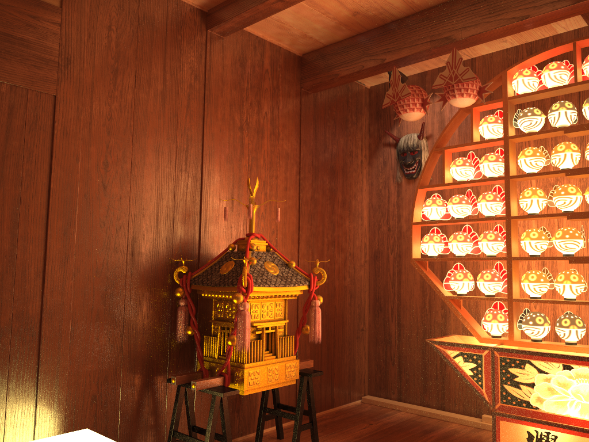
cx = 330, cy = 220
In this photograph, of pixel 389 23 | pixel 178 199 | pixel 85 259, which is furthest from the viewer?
pixel 389 23

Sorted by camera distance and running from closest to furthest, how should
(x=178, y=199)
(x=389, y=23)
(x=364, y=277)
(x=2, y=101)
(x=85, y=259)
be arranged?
(x=2, y=101) → (x=85, y=259) → (x=178, y=199) → (x=389, y=23) → (x=364, y=277)

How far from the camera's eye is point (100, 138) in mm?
2482

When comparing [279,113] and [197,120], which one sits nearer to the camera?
[197,120]

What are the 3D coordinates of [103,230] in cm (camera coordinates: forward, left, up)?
(247, 110, -5)

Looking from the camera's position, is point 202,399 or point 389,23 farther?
point 389,23

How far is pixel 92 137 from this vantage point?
2451 mm

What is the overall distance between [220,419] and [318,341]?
0.78 metres

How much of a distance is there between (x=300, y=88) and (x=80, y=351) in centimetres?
219

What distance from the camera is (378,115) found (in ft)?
13.6

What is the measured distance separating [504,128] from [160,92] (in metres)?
1.89

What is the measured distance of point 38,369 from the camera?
221cm

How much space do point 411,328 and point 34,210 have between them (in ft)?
8.56

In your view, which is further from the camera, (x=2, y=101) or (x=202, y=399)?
(x=202, y=399)

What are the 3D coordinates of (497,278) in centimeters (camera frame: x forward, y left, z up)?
(279, -92, -31)

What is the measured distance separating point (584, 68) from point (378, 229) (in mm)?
1935

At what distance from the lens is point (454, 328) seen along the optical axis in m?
3.58

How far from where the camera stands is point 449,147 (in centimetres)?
302

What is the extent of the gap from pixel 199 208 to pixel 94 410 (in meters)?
1.15

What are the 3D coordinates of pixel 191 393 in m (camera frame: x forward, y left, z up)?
(2.58, 0.70, -0.88)

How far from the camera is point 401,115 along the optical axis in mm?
2960

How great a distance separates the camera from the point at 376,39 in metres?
3.20

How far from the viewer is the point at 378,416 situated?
11.5 ft
